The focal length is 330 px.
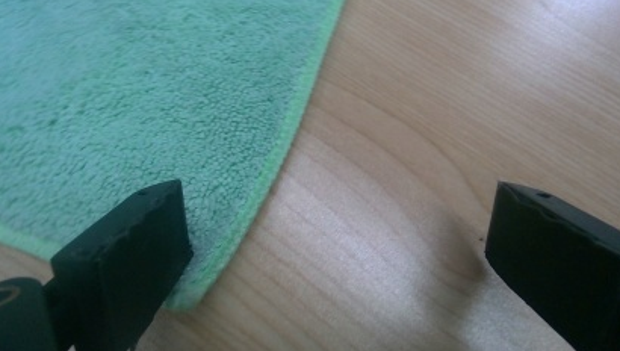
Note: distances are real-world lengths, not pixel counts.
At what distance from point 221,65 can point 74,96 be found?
0.047 metres

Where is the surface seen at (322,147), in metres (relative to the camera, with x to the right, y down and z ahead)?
(0.004, -0.010, 0.115)

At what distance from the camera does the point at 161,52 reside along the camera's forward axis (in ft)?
0.375

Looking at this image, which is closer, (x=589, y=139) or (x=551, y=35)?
(x=589, y=139)

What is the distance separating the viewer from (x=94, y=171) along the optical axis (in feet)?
0.310

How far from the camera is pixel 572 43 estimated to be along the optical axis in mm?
143

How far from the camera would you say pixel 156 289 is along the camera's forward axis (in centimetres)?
7.1

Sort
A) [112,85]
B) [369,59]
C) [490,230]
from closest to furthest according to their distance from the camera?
[490,230]
[112,85]
[369,59]

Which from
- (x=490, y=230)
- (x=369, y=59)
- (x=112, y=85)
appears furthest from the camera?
(x=369, y=59)

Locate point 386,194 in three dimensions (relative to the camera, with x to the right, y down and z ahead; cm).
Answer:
(2.5, 0.6, 11.0)

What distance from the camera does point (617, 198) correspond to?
114 millimetres

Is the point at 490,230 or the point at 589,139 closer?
the point at 490,230

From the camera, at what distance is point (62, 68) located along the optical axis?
0.108 metres

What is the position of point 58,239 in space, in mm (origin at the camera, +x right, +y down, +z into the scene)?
(-68, 17, 87)

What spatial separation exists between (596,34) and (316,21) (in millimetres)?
125

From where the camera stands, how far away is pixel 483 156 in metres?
0.118

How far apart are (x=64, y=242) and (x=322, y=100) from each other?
0.091 metres

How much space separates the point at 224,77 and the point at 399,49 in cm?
7.3

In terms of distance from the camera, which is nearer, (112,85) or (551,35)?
(112,85)

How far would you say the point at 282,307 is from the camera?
0.309ft

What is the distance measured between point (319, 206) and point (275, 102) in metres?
0.043

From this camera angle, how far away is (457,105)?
12.6 centimetres
